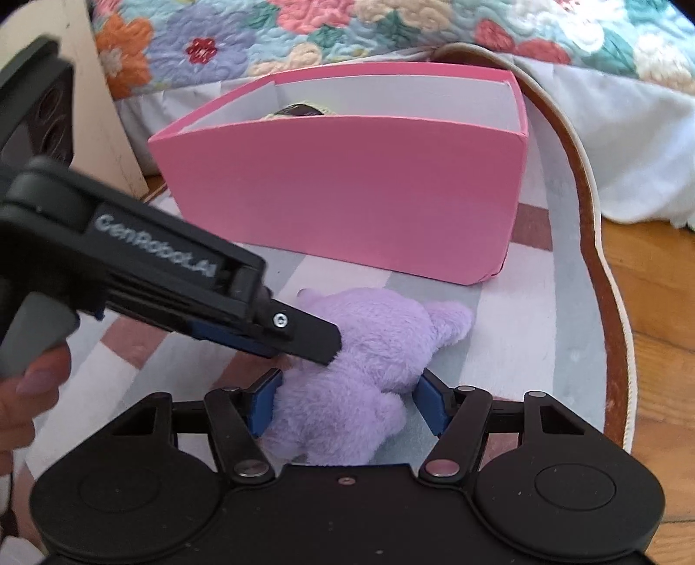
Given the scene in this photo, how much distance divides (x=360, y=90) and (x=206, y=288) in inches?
13.09

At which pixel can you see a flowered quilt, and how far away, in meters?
[347,31], 0.303 meters

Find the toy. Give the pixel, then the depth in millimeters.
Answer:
(373, 347), 124 millimeters

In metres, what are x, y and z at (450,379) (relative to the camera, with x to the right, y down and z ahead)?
(0.057, 0.043, 0.168)

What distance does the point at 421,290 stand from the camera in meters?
0.212

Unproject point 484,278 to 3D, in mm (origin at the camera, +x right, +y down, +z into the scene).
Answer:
(89, -14, 195)

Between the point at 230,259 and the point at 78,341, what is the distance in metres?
0.259

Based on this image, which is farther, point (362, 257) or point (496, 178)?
point (362, 257)

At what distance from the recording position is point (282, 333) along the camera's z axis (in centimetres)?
11.1

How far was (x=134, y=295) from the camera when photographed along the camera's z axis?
0.079 m

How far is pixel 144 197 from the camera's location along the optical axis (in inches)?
15.81

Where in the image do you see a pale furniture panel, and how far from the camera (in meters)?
(100, 108), 0.288 meters

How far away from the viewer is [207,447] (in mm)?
146

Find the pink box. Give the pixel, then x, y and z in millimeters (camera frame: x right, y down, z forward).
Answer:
[347, 195], at (1, -63, 189)

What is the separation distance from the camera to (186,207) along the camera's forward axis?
0.865ft

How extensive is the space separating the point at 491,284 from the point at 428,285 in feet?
0.146

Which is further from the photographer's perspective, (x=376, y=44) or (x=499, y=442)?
(x=376, y=44)

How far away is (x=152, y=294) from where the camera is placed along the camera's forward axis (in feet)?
0.244

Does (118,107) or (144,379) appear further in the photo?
(118,107)

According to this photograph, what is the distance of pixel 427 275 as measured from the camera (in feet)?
0.703

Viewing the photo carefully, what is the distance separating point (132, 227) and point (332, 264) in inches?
7.12
